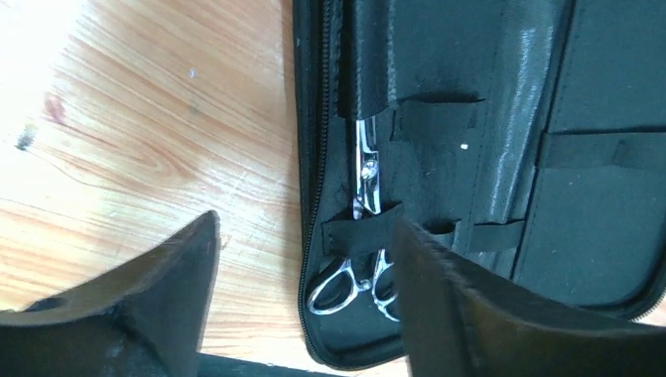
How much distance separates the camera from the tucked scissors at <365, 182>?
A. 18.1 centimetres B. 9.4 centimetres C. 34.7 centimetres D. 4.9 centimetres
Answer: A
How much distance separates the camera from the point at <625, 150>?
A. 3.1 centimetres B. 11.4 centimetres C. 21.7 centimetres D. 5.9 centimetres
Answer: C
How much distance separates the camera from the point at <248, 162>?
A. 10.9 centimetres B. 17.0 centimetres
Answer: B
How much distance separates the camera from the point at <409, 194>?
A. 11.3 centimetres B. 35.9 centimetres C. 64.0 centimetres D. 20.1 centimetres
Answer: D
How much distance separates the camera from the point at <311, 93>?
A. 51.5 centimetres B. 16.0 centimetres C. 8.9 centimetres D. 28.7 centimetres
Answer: B
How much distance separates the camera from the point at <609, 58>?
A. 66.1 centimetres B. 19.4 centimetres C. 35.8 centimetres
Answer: B
